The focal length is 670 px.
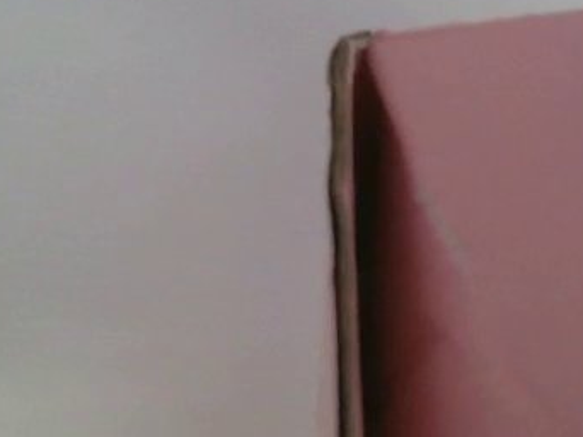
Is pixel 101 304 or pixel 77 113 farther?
pixel 77 113

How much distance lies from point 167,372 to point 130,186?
0.251 feet

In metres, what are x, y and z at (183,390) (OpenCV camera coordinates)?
(-0.039, 0.062, 0.240)

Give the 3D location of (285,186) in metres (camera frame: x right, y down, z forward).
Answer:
(-0.002, -0.013, 0.288)

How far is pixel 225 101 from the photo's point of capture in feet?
0.98

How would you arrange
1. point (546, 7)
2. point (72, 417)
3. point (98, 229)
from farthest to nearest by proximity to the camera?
point (546, 7), point (98, 229), point (72, 417)

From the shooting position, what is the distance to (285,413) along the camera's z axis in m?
0.24

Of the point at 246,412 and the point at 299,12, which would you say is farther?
the point at 299,12

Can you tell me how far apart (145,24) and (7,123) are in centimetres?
7.7

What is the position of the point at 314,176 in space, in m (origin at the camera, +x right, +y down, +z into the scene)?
(0.010, -0.018, 0.294)

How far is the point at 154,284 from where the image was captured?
25.6 centimetres

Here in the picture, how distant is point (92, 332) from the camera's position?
24.2cm

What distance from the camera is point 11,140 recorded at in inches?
10.54

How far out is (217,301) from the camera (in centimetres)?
25.8

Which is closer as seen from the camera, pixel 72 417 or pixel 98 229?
pixel 72 417

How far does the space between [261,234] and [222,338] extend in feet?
0.15

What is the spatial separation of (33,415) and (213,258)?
8.6 centimetres

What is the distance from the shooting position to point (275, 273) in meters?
0.27

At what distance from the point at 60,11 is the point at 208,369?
6.62 inches

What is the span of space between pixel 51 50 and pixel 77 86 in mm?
20

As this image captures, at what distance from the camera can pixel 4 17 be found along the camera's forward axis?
0.957ft

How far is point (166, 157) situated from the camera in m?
0.28

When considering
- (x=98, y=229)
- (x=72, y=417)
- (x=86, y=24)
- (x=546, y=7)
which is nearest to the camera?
(x=72, y=417)
